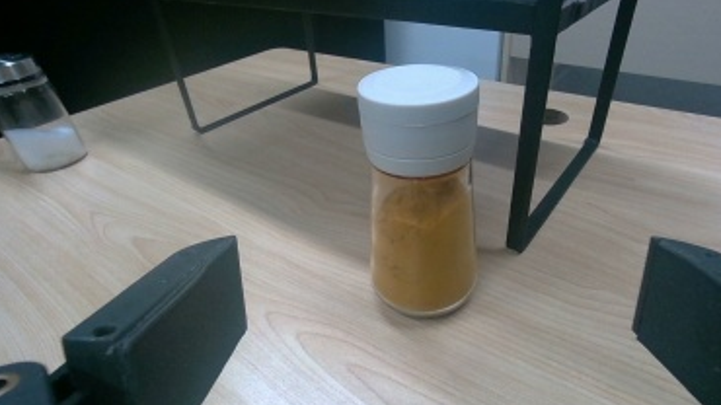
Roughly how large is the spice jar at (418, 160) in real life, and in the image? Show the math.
Real span ≈ 15.2 cm
Edges: (418, 65), (418, 314)
Span in pixels = 314 - 65 = 249 px
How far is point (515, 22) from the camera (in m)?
0.244
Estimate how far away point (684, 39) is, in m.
1.364
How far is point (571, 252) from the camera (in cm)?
33.1
